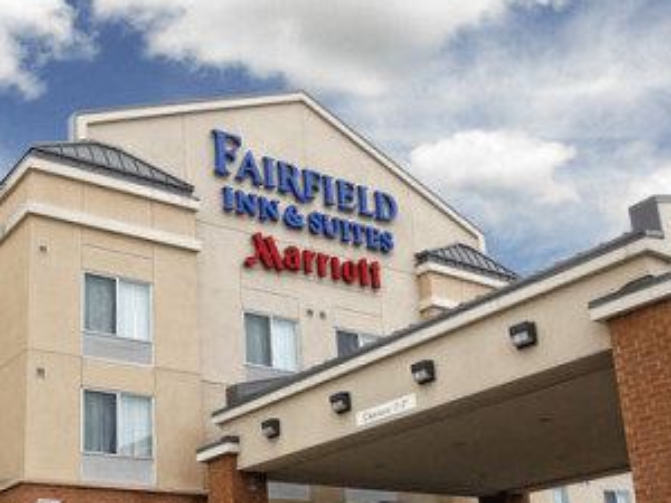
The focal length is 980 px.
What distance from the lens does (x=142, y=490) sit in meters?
19.7

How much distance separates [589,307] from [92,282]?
38.1 feet

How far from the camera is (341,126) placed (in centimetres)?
2814

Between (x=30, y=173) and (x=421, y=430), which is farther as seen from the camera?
(x=30, y=173)

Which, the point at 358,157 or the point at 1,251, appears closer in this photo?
the point at 1,251

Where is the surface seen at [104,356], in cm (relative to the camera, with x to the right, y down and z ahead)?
(-494, 222, 2041)

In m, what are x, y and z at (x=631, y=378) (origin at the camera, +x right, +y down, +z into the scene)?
(3.56, 1.57, 12.23)

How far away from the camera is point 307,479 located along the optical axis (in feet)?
70.1

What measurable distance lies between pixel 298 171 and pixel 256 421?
8.87 meters

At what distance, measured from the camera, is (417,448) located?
18817 mm

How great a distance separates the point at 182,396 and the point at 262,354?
2925 millimetres

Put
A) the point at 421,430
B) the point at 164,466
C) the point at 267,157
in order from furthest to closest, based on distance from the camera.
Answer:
the point at 267,157 > the point at 164,466 > the point at 421,430

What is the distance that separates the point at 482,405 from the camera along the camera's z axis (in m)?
15.7

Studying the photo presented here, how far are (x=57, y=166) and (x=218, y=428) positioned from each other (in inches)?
260

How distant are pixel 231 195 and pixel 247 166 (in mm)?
1042

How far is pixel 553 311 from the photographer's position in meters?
13.7

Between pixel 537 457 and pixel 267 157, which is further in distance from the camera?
pixel 267 157

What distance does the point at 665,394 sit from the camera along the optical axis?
1177cm

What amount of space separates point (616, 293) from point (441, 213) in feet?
57.3

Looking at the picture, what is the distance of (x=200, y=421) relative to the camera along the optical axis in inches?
841

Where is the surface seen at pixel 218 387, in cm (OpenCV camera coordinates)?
(-271, 313, 2222)

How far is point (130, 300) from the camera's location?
70.0 feet

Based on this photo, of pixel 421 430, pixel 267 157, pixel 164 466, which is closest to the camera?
pixel 421 430
